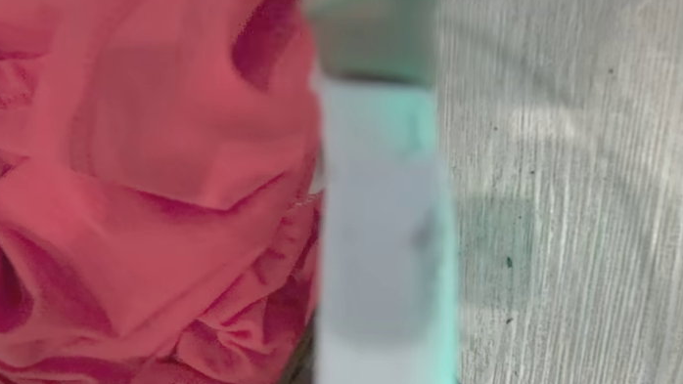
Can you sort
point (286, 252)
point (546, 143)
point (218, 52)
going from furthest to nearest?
point (546, 143) → point (286, 252) → point (218, 52)

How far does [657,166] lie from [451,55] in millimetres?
94

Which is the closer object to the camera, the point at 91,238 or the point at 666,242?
the point at 91,238

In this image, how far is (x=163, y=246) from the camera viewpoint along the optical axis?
15.7 centimetres

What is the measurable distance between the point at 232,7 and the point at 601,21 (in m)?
0.14

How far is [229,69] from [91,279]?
8.6 cm

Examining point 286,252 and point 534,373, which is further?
point 534,373

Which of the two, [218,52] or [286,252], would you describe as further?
[286,252]

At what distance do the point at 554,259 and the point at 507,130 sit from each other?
59 millimetres

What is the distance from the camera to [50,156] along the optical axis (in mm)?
149

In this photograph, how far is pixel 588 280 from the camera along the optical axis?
198mm

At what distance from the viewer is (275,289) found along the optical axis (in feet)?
0.59

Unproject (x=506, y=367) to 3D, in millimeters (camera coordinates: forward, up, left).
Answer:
(210, -80, -75)

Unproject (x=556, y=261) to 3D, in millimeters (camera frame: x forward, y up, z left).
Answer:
(201, -30, -92)

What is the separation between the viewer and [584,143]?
19.4 cm

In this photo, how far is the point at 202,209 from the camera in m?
0.15

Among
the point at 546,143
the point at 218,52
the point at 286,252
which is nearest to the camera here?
the point at 218,52

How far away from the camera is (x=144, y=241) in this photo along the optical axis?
0.16 m

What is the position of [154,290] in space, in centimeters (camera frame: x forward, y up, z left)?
(16.4, -3.4, 6.4)

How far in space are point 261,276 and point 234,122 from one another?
2.37 inches

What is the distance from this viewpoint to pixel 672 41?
0.598 feet

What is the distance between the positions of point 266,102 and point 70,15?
0.06 metres

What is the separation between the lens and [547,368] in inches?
8.09
